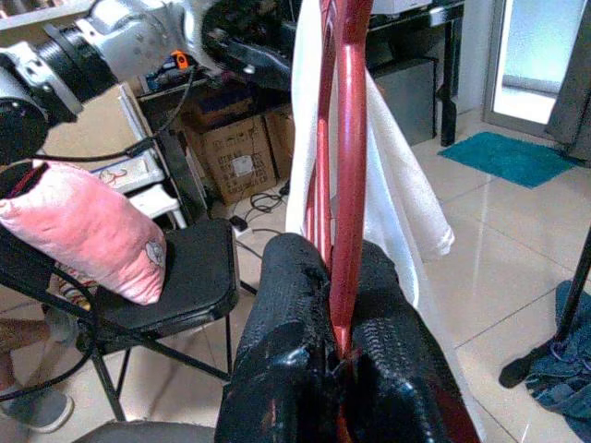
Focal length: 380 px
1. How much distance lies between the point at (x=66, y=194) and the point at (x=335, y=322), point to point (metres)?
About 0.879 m.
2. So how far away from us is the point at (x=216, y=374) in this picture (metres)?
About 0.913 m.
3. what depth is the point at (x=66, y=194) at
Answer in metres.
About 0.786 m.
